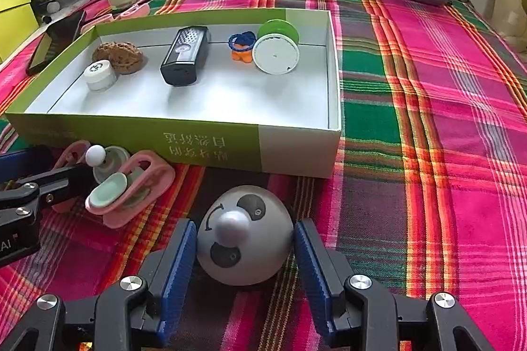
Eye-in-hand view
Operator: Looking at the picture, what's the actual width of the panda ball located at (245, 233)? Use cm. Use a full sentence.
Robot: For the panda ball located at (245, 233), the width is 3.9cm.
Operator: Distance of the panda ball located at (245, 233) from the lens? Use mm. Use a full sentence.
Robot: Looking through the camera, the panda ball located at (245, 233) is about 111mm away.
